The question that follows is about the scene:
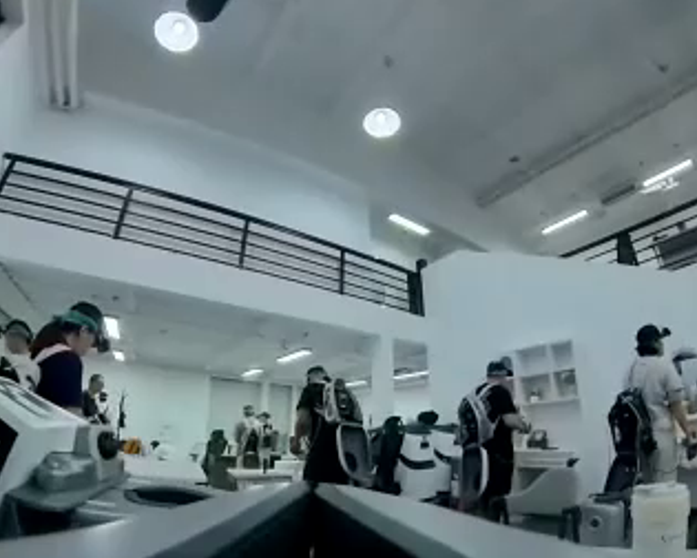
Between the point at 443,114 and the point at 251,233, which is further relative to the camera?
the point at 443,114

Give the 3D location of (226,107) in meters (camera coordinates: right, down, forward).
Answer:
(-1.820, -2.694, 4.756)

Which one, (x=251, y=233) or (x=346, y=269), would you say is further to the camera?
(x=346, y=269)

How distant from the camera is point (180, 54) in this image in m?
4.22

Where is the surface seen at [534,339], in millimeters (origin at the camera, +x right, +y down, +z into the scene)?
(2125, 650, 3550)

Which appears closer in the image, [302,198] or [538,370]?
[538,370]

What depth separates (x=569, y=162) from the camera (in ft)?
20.09

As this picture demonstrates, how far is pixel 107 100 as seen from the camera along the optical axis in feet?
12.26

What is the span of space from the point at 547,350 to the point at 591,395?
673 millimetres

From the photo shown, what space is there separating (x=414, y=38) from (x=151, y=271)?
4632 millimetres

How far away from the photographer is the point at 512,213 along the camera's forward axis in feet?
25.18

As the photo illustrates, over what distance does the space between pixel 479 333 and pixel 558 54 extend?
4334 mm

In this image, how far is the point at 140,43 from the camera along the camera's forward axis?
3845 mm

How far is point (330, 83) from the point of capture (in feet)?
16.18

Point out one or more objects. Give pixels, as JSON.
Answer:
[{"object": "white cylindrical pot", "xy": [660, 517]}]

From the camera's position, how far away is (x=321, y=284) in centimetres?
484.8

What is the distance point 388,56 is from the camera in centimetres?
455.1

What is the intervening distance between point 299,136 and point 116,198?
306.7cm
